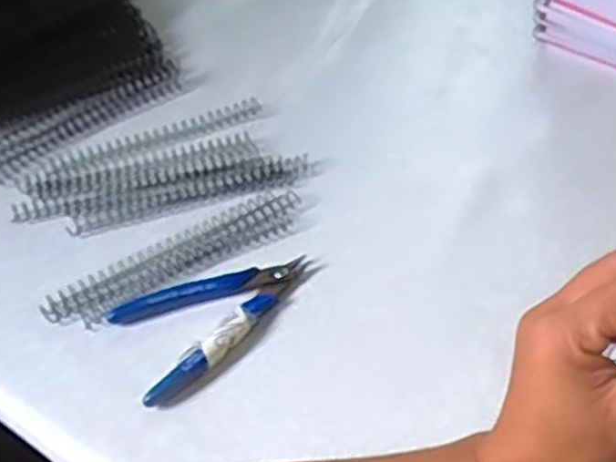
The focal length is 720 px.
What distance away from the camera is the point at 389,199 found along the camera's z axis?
496 millimetres

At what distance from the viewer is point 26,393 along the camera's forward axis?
443 millimetres

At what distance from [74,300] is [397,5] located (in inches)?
13.24

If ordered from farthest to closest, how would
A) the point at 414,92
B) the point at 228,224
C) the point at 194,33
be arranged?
the point at 194,33 → the point at 414,92 → the point at 228,224

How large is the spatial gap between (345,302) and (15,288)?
20.4 cm

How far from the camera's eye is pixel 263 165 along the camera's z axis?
0.524 metres

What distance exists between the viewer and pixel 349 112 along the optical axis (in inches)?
21.46

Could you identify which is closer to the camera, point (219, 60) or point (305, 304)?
point (305, 304)

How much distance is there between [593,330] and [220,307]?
0.832ft

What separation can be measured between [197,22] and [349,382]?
33.9 centimetres

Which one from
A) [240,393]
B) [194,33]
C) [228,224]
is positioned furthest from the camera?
[194,33]

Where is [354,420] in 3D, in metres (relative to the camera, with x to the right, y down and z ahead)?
(0.027, 0.108, 0.401)

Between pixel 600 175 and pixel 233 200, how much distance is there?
0.251 metres

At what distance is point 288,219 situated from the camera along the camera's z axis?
49.8 centimetres

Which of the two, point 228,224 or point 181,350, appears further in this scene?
point 228,224

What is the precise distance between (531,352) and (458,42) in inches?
14.48

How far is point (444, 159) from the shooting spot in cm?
51.6

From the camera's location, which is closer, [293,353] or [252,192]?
[293,353]

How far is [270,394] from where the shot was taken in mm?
420

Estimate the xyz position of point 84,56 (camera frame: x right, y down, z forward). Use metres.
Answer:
(-0.159, -0.124, 0.598)

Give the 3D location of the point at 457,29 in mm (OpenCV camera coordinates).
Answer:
(123, -159, 593)

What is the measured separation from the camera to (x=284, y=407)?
0.412 m

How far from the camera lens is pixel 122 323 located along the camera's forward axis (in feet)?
1.517
